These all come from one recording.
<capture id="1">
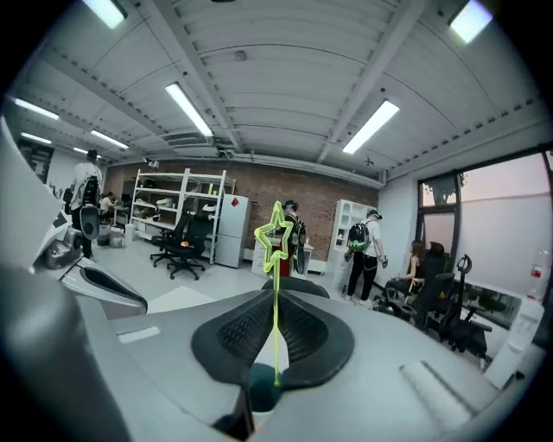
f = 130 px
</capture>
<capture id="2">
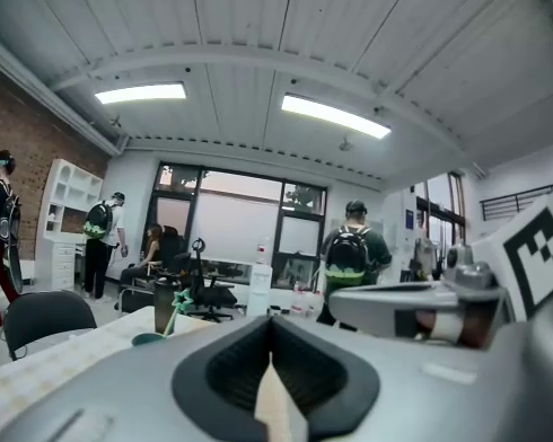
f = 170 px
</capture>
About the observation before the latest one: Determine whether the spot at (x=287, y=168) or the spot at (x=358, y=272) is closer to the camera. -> the spot at (x=358, y=272)
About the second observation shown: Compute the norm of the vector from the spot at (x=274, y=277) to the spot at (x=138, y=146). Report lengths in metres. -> roughly 3.74 m
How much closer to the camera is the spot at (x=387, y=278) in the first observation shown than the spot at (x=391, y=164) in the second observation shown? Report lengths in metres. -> 0.46 m
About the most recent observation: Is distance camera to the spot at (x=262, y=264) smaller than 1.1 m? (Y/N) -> N
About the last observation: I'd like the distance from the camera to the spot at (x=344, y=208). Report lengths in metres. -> roughly 3.22 m
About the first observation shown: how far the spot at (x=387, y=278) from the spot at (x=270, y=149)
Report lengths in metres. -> roughly 4.10 m
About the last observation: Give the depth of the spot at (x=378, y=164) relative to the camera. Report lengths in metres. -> roughly 2.83 m
